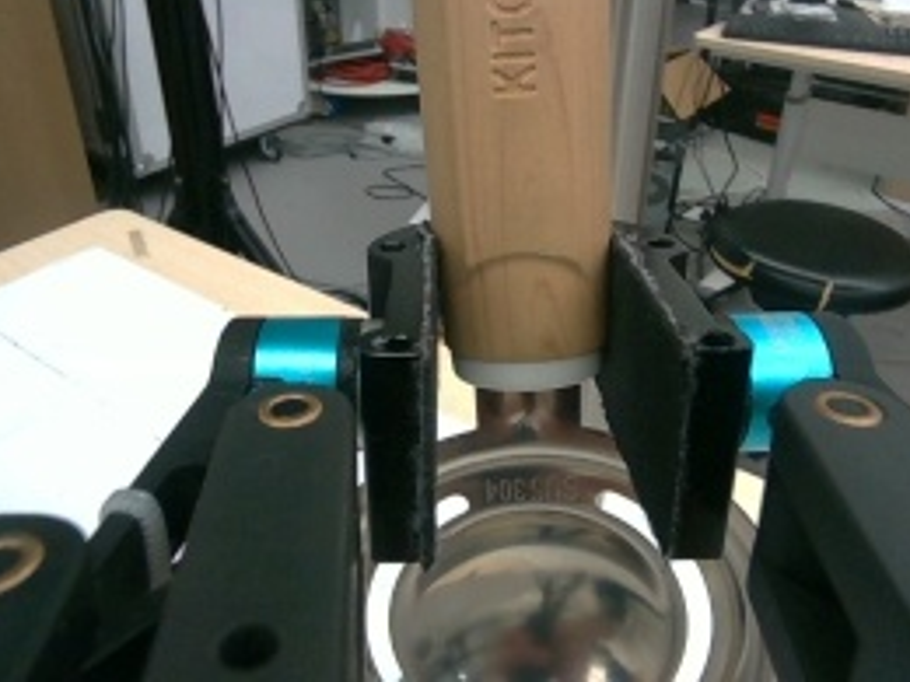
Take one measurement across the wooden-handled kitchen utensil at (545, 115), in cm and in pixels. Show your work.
Real size ≈ 2.5 cm
Edges: (426, 120), (611, 113)
Apparent size = √((611 − 426)² + (120 − 113)²) = 185 px
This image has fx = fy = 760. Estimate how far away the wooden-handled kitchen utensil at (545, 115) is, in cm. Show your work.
Distance from the camera = focal length × real size / apparent size = 760 × 2.5 / 185 = 10.3 cm
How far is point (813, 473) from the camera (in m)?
0.062
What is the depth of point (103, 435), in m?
0.503
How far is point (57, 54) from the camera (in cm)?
185.4
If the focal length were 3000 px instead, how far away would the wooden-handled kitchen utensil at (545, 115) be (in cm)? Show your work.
Distance from the camera = focal length × real size / apparent size = 3000 × 2.5 / 185 = 40.5 cm
